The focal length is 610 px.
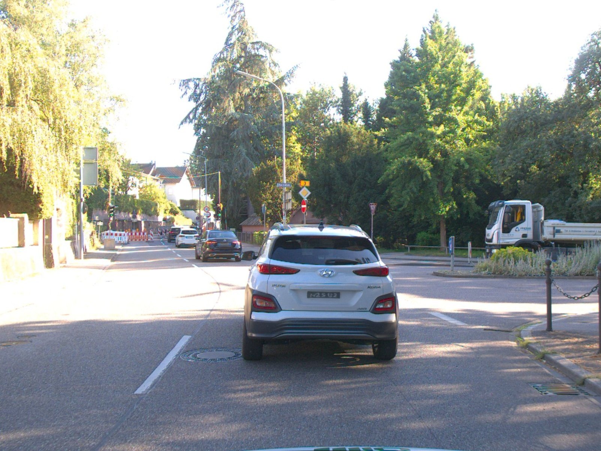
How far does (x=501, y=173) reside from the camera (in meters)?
35.5

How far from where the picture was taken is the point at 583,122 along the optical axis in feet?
110

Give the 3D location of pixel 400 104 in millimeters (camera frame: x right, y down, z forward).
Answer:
(6294, -7221, 37710)

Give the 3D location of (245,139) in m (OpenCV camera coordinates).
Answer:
(-6.15, -9.14, 67.88)

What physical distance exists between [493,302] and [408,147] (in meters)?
27.2

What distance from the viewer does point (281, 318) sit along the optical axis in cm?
627

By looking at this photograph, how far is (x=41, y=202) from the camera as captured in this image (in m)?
20.3

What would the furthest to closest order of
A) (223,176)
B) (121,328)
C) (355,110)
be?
(355,110) > (223,176) > (121,328)

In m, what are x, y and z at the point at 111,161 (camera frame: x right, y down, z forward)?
(-11.76, -3.78, 38.36)

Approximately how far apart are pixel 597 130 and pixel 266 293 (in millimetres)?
31853

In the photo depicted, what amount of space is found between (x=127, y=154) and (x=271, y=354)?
110 ft

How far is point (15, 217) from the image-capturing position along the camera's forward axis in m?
19.1

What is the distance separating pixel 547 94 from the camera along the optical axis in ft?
118

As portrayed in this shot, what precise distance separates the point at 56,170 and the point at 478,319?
10963 millimetres

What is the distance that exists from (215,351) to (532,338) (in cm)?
430

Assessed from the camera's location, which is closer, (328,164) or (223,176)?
(328,164)

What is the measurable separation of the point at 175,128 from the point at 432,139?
39.1 meters

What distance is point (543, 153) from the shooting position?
33927 mm

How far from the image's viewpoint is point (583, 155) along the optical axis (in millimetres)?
33150

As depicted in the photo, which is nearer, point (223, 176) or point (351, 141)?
point (351, 141)

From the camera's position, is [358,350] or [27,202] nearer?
[358,350]

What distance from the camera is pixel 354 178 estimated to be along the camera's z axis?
40.7m

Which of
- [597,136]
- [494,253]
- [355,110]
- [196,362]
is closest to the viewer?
[196,362]
